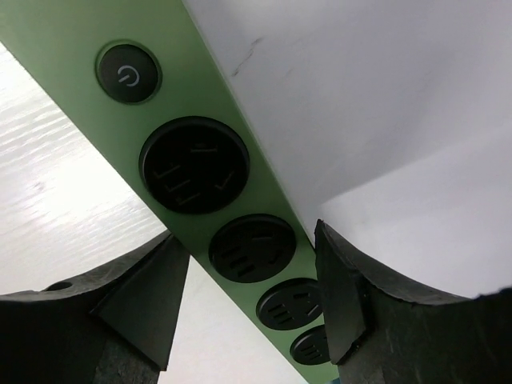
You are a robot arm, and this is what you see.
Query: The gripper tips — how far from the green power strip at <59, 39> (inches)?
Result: About 4.0 inches.
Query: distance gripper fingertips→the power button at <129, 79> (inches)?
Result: About 3.4 inches.
